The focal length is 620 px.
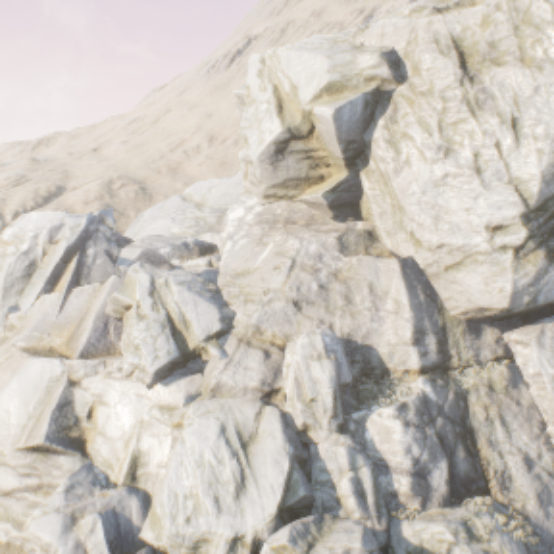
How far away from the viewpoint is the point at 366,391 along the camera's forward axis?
84.3ft

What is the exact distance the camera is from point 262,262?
97.5ft

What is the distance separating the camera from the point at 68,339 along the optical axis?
28.2 meters

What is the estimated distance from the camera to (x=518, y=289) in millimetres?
26028

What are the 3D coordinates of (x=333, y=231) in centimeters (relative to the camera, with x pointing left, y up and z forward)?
(-266, 233, 3036)

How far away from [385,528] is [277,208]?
16121 millimetres

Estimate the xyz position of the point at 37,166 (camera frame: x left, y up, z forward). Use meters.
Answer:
(24.73, 11.44, 60.50)

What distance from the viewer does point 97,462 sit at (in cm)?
2443

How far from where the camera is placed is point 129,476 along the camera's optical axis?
2402cm

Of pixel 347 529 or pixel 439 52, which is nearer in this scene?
pixel 347 529

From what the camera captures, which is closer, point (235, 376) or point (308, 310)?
point (235, 376)

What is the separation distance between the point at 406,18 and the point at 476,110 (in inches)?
270

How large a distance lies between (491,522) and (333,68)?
20563mm

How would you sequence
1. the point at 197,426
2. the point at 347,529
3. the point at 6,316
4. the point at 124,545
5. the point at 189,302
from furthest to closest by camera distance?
the point at 6,316
the point at 189,302
the point at 197,426
the point at 124,545
the point at 347,529

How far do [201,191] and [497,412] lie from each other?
24091 millimetres

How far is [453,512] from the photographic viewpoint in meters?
22.4

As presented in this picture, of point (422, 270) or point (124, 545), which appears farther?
point (422, 270)

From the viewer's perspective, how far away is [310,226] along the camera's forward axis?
1225 inches

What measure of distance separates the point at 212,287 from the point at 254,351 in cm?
433

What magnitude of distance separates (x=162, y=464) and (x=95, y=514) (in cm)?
311

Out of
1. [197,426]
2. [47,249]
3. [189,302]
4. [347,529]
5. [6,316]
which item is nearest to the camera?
[347,529]

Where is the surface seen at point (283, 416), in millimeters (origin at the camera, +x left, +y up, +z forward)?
(-144, -5296, 24854)

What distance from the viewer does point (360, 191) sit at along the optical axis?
31.1m
